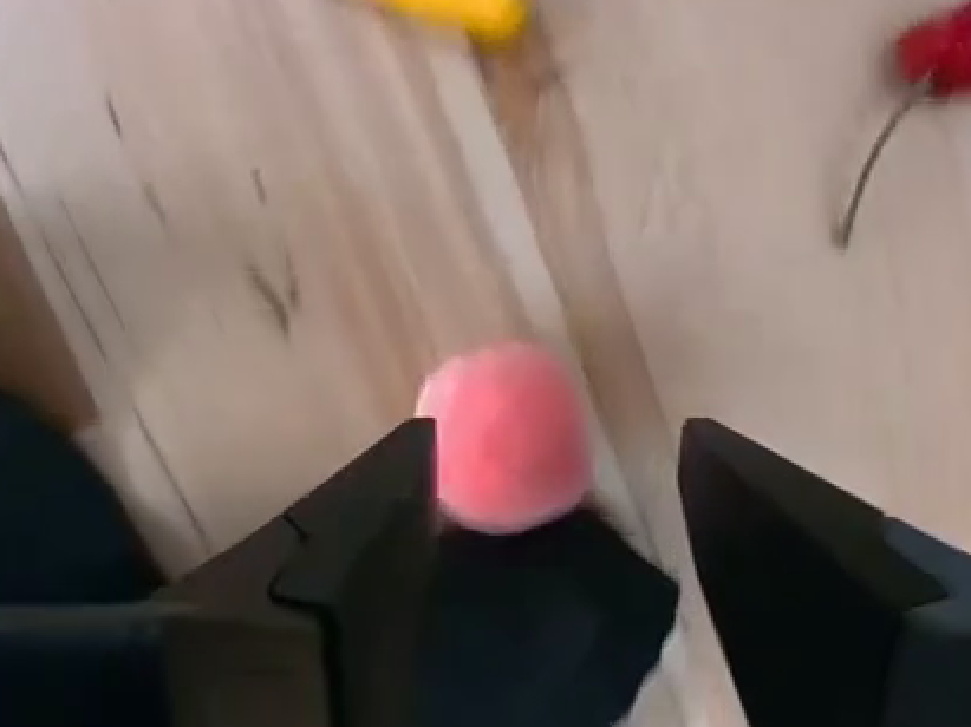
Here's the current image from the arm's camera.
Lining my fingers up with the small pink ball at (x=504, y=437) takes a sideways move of 10 mm left.
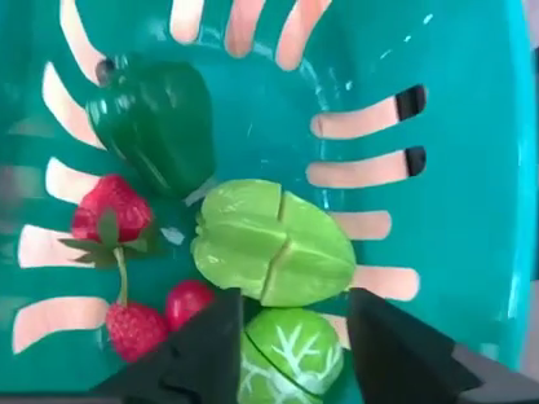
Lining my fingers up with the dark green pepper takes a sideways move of 53 mm left.
